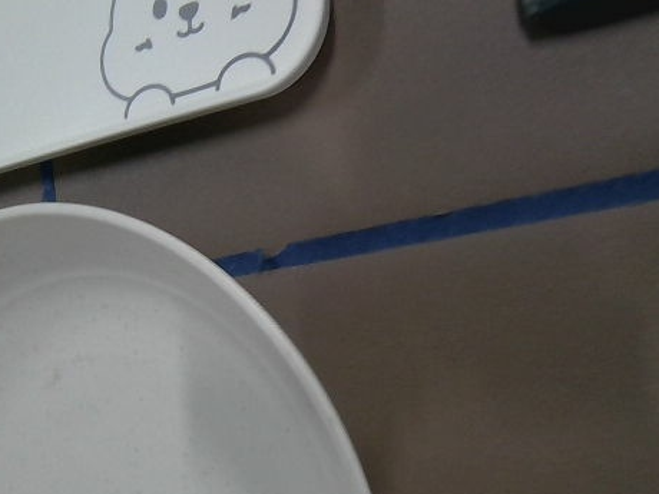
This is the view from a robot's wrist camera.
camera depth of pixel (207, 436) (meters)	0.187
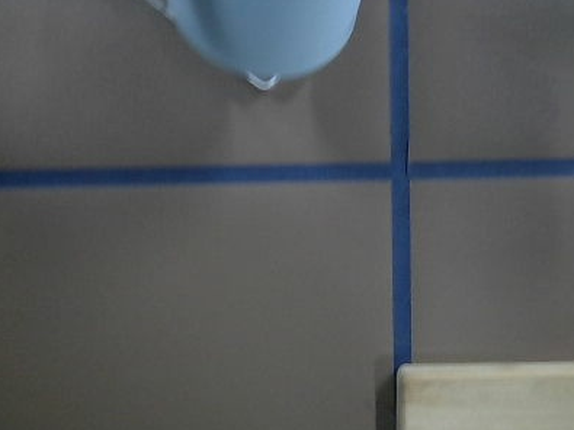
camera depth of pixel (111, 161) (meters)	0.356
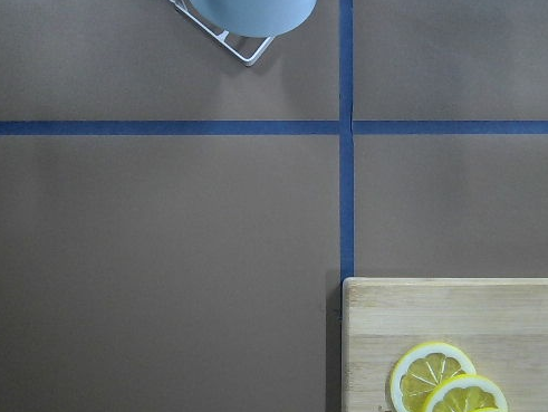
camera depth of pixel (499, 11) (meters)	0.365
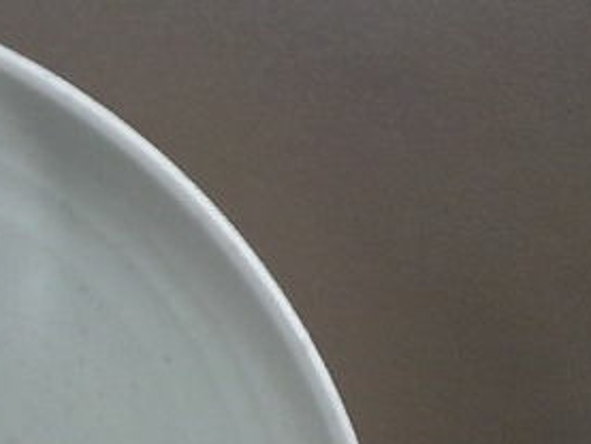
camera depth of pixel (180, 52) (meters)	0.166
